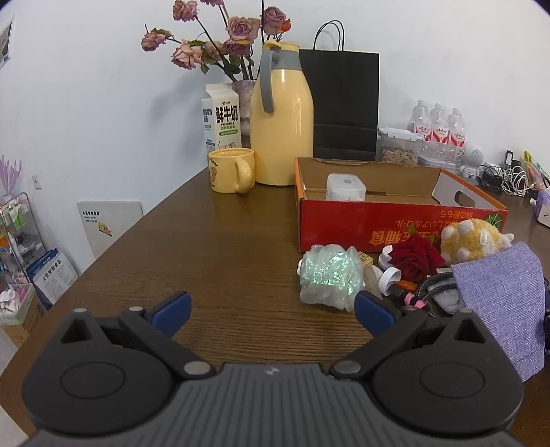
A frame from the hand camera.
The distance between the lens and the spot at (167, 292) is 25.5cm.
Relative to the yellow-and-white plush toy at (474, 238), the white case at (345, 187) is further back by 8.4cm.
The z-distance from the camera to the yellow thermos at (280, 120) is 47.9cm.
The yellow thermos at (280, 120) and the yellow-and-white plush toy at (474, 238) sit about 40.4cm from each other.
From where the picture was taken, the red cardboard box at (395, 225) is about 28.5cm away.
